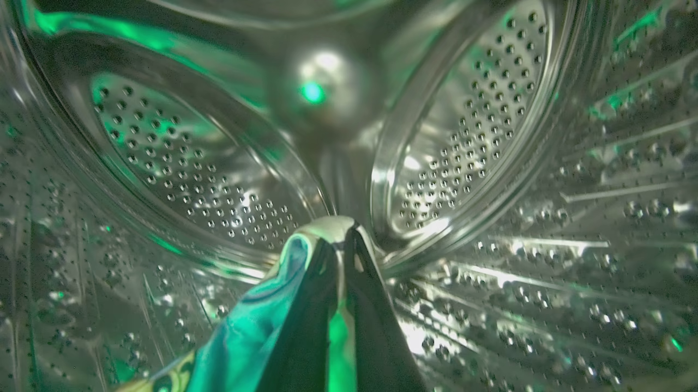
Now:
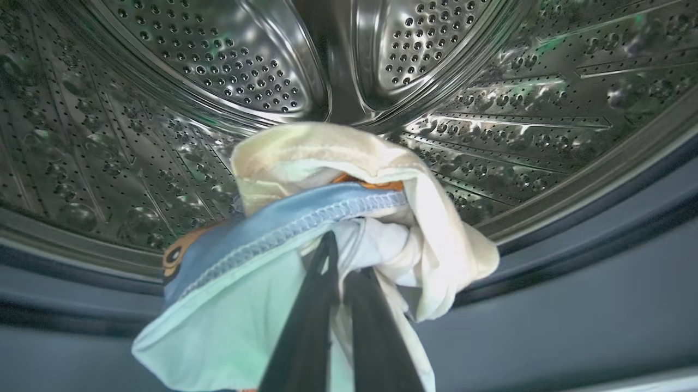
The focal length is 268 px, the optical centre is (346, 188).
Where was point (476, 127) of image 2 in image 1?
[507, 283]
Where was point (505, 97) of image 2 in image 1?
[536, 252]
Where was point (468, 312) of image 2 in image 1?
out of view
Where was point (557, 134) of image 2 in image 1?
[616, 308]
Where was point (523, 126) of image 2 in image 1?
[567, 291]
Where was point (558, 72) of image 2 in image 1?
[598, 233]
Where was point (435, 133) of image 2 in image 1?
[458, 283]
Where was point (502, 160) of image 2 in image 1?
[550, 331]
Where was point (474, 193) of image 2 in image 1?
[518, 375]
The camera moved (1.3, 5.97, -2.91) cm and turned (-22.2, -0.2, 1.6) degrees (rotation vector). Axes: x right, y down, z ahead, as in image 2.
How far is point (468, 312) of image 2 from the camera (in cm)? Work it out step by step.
Same point in image 1: out of view, so can't triangulate
Depth by eye ~ 15.8 cm
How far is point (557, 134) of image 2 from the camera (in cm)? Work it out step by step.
Same point in image 1: (616, 308)
Lens distortion: too large to triangulate
Depth by eye ~ 25.1 cm
